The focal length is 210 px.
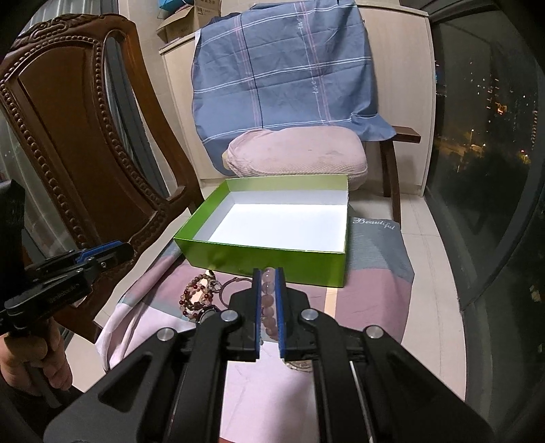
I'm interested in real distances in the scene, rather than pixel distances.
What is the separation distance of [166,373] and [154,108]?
0.452 meters

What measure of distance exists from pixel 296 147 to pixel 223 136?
55.5 centimetres

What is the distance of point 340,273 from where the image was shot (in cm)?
25.3

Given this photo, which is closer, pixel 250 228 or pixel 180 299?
pixel 180 299

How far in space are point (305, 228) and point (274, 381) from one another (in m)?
0.270

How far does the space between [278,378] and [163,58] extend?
1.617m

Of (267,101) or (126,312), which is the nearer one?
(126,312)

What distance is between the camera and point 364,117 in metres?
0.823

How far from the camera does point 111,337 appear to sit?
9.00 inches

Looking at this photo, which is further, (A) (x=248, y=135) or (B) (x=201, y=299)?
(A) (x=248, y=135)

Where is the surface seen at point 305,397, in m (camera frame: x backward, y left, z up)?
(-0.167, -0.039, -0.193)

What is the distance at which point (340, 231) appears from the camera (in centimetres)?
36.1

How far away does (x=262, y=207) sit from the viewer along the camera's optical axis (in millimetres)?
472

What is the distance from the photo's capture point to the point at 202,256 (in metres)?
0.329

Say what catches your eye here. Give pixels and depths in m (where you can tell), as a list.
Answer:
- dark window (494,136)
- blue checked cloth (286,75): 0.835 m
- pink cushion (296,153): 0.492 m
- pink bead bracelet (268,300)
- thin ring bangle (232,283)

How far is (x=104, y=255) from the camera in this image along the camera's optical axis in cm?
14.4

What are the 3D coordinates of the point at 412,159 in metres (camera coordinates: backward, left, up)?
(-0.933, -0.795, 0.344)

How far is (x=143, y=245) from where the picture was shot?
12.87 inches
